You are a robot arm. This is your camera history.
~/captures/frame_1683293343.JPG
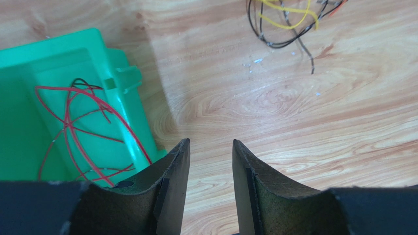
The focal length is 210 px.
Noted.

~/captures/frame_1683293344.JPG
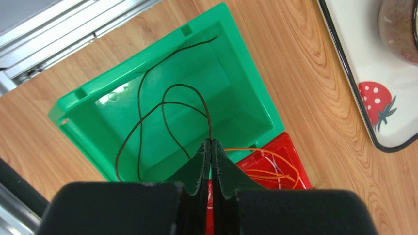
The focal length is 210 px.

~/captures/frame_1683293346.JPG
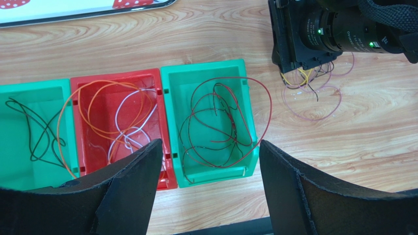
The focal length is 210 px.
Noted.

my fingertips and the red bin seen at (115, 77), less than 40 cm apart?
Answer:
yes
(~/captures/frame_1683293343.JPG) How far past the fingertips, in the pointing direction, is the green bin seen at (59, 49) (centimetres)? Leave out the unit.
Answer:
3.4
